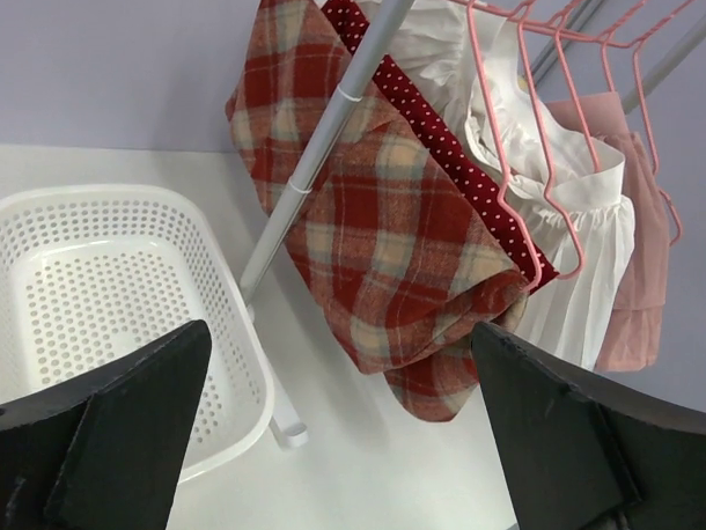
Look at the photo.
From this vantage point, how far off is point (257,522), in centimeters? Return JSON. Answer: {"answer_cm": 46.6}
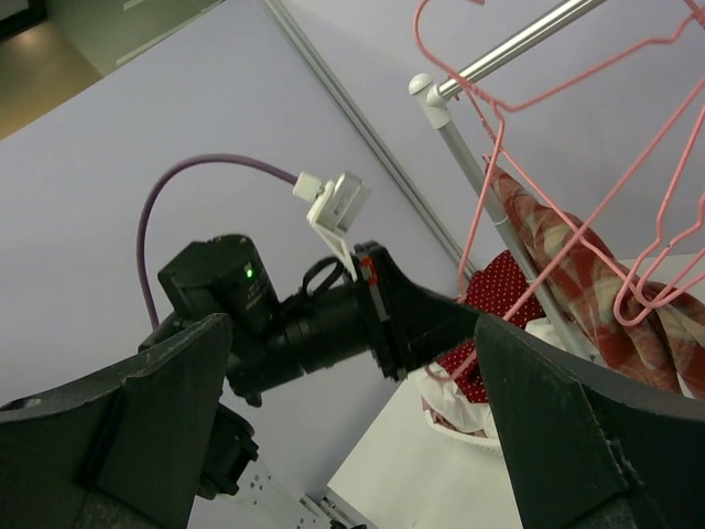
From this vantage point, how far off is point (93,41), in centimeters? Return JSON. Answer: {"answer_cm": 307.0}
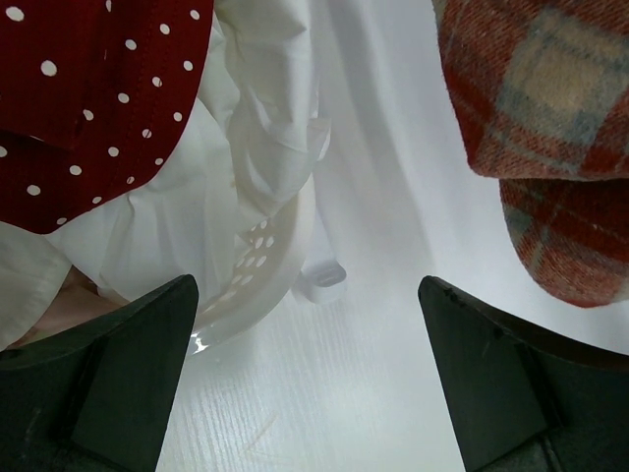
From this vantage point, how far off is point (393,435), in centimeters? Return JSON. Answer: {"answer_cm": 28.0}
